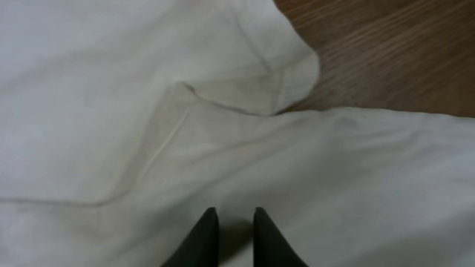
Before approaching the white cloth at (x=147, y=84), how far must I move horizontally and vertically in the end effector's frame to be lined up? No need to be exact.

left by 4cm, up by 5cm

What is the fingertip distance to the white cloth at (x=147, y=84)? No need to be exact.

7cm

